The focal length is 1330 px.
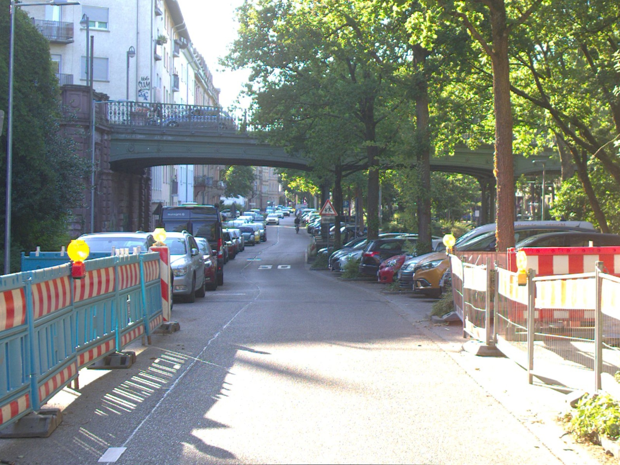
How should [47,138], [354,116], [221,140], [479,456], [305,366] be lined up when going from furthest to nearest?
1. [221,140]
2. [354,116]
3. [47,138]
4. [305,366]
5. [479,456]

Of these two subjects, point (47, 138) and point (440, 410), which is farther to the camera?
point (47, 138)

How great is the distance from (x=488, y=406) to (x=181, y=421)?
2.72m

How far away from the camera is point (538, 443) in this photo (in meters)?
9.11

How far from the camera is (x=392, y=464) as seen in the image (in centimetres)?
821

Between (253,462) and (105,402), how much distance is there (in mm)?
2825

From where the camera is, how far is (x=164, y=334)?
687 inches

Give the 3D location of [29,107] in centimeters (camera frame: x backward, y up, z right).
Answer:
(-3650, 341, -770)

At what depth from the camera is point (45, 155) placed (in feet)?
119

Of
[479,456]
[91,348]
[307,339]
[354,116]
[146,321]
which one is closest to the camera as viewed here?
[479,456]

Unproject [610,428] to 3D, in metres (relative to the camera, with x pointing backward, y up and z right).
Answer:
(-8.62, -1.26, 1.96)

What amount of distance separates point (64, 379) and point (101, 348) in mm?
2126

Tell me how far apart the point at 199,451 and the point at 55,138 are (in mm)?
30665

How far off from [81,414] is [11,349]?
151 centimetres

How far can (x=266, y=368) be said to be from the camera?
13329 millimetres

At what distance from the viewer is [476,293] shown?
58.0 ft

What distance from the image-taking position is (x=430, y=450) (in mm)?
8716

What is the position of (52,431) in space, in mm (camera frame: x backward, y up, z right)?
(-8934, -1324, -1729)

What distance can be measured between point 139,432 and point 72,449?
739 mm

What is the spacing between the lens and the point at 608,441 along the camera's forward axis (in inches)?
348

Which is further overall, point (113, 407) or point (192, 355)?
point (192, 355)

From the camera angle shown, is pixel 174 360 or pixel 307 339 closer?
pixel 174 360

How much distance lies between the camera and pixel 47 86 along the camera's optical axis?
38.1 metres
